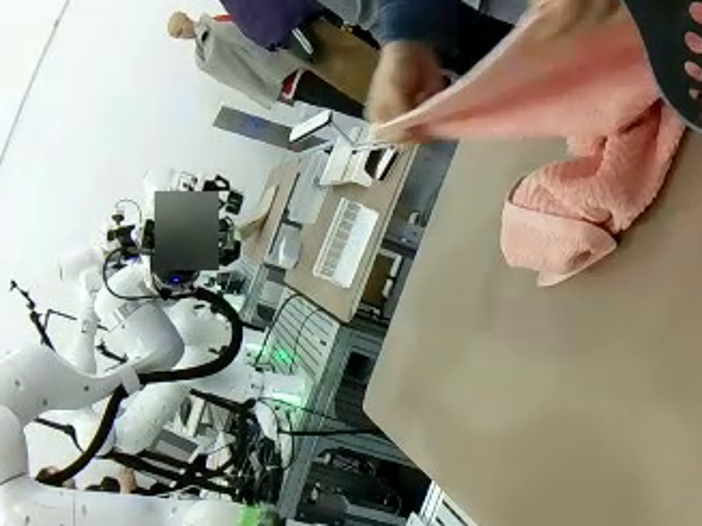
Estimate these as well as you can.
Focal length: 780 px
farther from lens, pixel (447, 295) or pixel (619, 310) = Pixel (447, 295)
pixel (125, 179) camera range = 3.7 m
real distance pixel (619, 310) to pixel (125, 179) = 3.3 m
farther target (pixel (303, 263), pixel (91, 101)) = Pixel (91, 101)
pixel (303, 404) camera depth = 2.2 m
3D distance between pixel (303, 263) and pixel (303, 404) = 0.6 m
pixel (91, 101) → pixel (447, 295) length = 3.0 m
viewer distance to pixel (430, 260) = 1.2 m
